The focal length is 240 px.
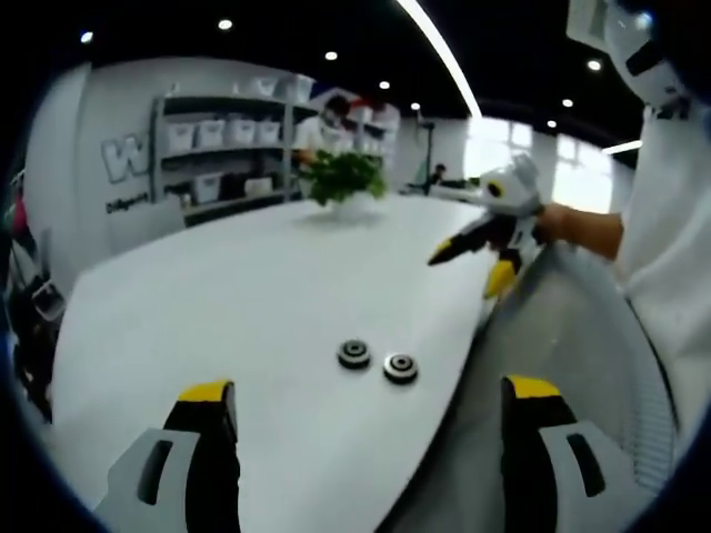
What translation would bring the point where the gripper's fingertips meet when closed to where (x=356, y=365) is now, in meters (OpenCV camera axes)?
(-0.013, 0.058, 0.162)

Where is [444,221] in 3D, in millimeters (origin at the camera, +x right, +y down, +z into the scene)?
(398, -247, 1089)

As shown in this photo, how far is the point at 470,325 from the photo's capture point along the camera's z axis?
0.368m

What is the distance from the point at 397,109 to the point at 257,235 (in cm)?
484.1

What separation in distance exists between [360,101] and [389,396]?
449.2 centimetres

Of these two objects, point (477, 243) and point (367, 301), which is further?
point (367, 301)

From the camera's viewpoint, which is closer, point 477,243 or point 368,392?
point 368,392

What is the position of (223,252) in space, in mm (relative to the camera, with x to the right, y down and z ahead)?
(-422, -59, 626)

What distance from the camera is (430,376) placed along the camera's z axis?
0.273 meters

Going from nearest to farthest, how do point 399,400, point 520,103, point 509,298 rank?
point 399,400 → point 509,298 → point 520,103

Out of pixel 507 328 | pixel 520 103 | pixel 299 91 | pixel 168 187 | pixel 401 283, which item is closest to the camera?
pixel 507 328

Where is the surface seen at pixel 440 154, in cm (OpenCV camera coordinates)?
(170.8, -259.6, 458.4)

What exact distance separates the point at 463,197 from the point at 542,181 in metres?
2.363

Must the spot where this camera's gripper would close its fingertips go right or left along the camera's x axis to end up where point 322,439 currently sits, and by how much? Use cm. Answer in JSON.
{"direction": "left", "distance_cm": 4.4}

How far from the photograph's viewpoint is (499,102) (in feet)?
9.852

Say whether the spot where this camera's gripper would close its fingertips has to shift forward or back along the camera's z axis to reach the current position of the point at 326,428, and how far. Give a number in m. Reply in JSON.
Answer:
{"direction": "forward", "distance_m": 0.089}

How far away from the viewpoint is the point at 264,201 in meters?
2.733

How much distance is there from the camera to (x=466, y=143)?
4.195 metres

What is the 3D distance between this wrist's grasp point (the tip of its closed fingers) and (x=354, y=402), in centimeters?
15.2

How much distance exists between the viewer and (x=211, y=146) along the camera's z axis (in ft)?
5.174

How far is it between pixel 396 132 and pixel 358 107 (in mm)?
1340

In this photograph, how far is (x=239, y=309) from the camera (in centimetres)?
38.1

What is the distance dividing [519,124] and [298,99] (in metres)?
4.302

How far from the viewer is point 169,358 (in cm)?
24.8

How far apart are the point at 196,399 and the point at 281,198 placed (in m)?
3.187

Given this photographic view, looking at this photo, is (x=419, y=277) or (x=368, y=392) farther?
(x=419, y=277)

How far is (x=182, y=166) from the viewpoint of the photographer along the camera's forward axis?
1745 mm
